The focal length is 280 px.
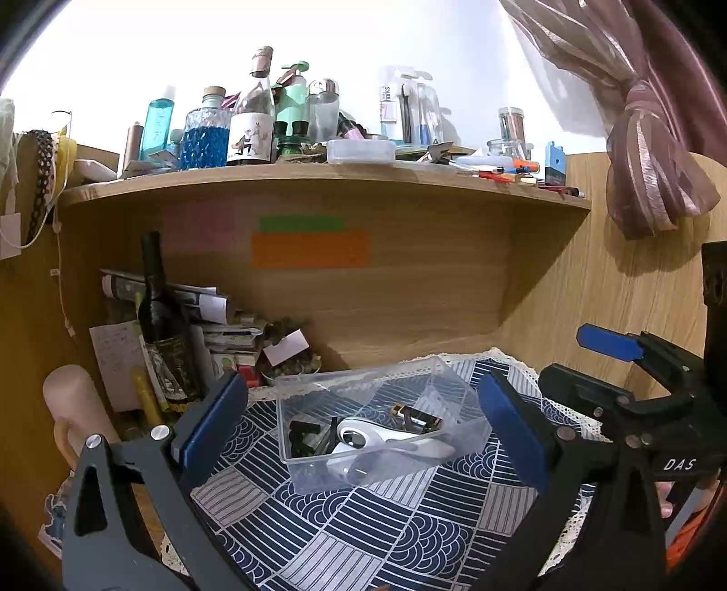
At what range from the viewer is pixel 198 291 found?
0.334m

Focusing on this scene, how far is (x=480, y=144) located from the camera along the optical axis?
0.496 metres

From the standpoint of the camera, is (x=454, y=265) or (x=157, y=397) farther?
(x=454, y=265)

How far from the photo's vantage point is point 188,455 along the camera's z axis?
5.9 cm

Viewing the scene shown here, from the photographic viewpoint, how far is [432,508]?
23.7 centimetres

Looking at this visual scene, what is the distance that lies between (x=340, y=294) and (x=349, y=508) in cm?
35.8

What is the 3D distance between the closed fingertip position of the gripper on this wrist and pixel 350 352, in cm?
42.2

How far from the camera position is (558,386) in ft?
0.356

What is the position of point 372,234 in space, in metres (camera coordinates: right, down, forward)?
(0.016, -0.106, 0.489)

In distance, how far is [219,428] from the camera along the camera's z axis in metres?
0.078

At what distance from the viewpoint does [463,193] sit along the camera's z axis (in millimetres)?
333

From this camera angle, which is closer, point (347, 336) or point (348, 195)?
point (348, 195)

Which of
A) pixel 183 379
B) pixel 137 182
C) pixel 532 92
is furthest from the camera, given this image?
pixel 532 92

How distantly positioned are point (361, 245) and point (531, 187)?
30.0 cm

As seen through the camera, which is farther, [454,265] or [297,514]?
[454,265]

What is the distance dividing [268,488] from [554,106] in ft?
2.656

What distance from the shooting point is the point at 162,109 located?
10.11 inches

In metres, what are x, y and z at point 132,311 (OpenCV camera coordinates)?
(-0.341, 0.025, 0.308)

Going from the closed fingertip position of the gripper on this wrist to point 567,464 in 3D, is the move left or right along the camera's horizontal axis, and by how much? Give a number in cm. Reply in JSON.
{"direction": "right", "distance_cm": 5.6}

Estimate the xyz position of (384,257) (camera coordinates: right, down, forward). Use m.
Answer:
(0.039, -0.066, 0.506)

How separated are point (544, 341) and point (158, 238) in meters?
0.645

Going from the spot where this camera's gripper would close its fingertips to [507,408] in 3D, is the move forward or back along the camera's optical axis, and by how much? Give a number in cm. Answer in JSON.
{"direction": "back", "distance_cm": 4.9}

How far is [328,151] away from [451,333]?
0.470 meters

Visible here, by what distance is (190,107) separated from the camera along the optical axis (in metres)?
0.353

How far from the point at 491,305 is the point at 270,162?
1.733 ft

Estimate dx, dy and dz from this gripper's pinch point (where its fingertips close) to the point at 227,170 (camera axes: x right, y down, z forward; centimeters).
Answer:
(-12.7, -15.2, 9.2)

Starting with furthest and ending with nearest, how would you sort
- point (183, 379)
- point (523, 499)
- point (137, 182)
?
point (183, 379)
point (523, 499)
point (137, 182)
